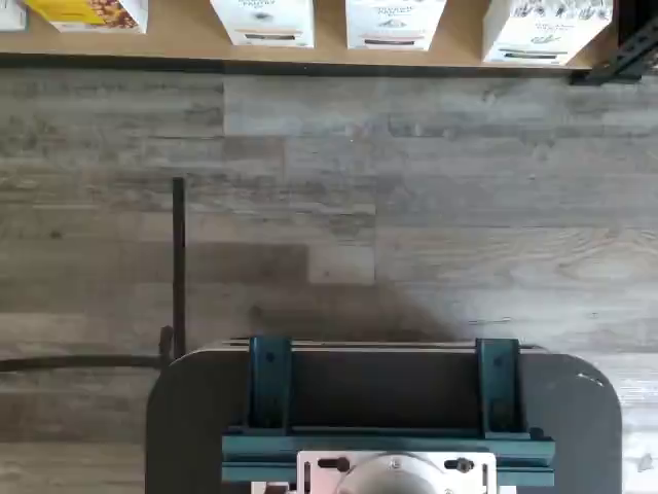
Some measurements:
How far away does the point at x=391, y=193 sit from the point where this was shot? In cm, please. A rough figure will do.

99

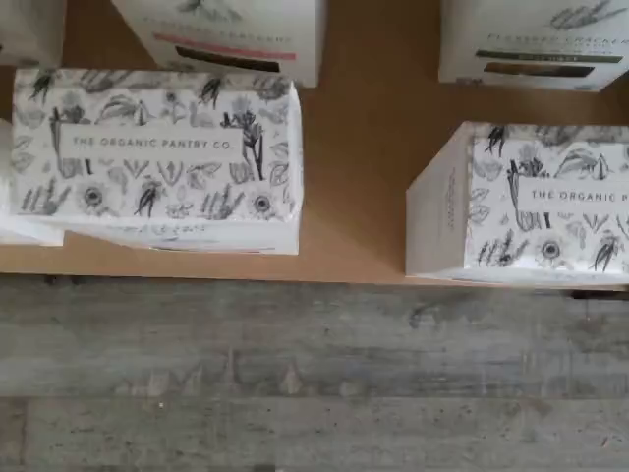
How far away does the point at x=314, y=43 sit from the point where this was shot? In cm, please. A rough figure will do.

36

